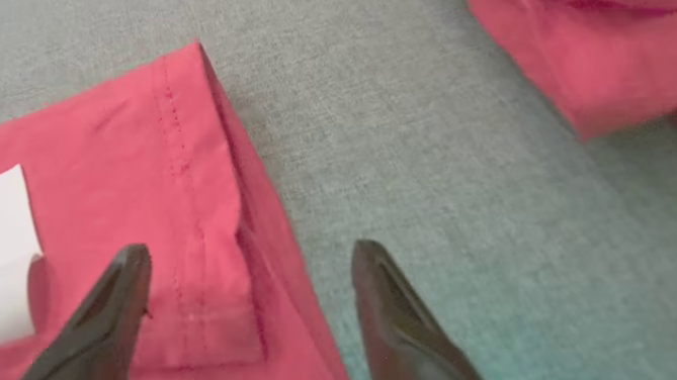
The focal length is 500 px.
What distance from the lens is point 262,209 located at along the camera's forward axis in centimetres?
13.5

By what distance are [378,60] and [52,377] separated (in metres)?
0.14

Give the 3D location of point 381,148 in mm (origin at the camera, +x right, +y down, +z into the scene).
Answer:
(12, -12, 152)

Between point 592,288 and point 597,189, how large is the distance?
2.8cm

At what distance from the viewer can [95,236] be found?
120mm

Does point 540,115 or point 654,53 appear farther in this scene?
point 540,115

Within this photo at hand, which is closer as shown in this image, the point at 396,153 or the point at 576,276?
the point at 576,276

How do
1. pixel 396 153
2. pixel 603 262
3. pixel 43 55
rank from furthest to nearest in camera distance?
1. pixel 43 55
2. pixel 396 153
3. pixel 603 262

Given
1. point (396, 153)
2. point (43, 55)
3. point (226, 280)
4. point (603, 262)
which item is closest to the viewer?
point (226, 280)

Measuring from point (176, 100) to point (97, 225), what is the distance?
43mm

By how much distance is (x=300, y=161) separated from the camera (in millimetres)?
150

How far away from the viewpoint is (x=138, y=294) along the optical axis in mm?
88

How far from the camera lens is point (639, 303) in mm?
123

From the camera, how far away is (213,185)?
0.414 feet

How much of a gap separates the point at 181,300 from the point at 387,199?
6.3 cm

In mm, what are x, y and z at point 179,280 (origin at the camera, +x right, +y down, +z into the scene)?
(-36, 21, 109)

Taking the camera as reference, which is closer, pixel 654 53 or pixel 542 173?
pixel 654 53

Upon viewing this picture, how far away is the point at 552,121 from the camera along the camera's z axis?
0.505 feet

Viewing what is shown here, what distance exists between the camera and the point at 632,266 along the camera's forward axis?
0.421 ft

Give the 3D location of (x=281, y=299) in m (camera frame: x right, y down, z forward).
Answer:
(-0.013, 0.026, 0.115)

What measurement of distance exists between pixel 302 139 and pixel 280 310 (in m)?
0.06

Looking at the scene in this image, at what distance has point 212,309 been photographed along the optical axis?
105 millimetres

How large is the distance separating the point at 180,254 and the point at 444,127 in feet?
0.28
